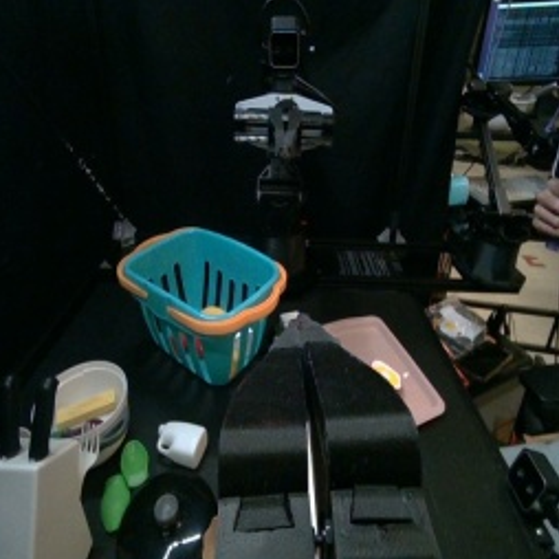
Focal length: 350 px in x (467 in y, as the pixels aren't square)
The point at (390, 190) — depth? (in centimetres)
83.0cm

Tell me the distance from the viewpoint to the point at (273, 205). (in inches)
28.4in

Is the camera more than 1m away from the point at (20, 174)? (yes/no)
No

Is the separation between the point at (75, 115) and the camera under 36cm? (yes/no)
No

